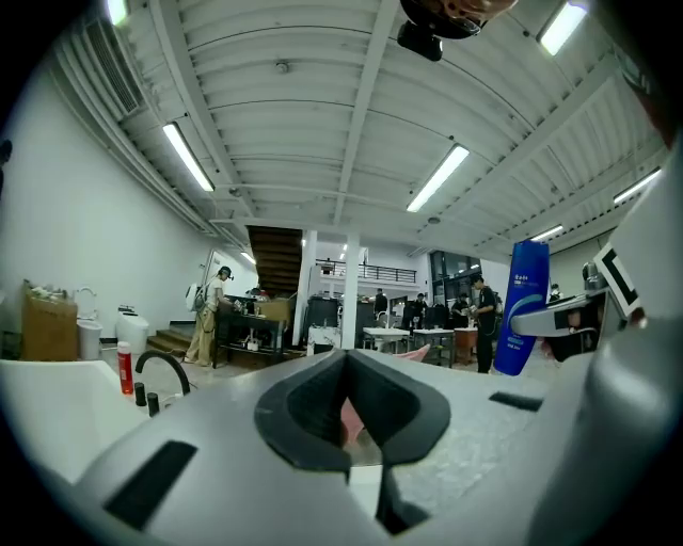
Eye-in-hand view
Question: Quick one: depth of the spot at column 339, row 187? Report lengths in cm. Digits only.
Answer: 216.1

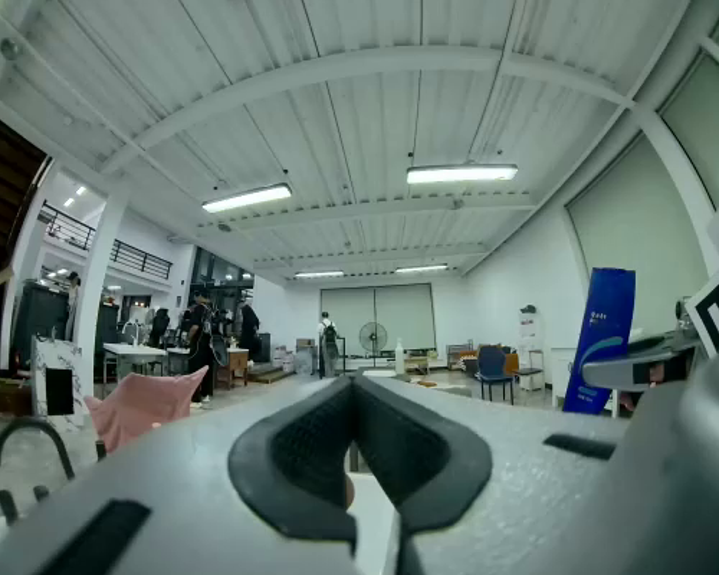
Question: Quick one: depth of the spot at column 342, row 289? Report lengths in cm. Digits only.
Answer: 513.7

